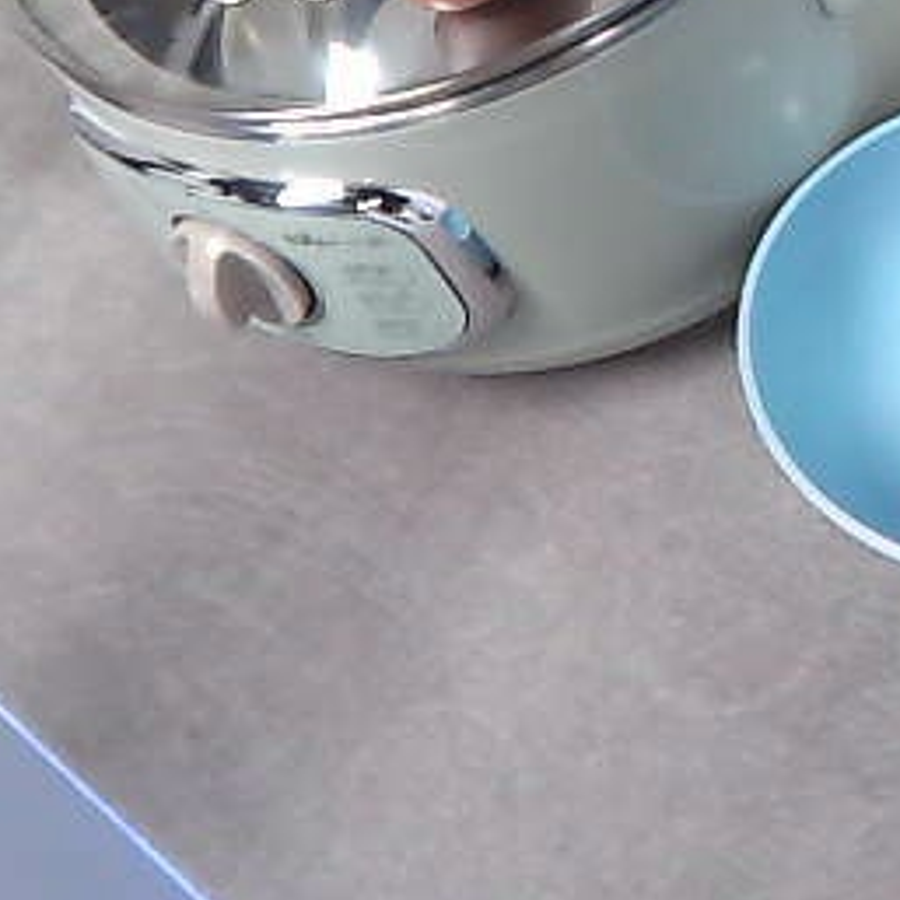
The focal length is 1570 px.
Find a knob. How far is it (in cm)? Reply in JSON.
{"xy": [243, 281], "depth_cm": 37.8}
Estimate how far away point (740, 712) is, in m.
0.37
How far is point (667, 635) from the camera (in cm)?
38.9
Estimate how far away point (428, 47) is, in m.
0.46
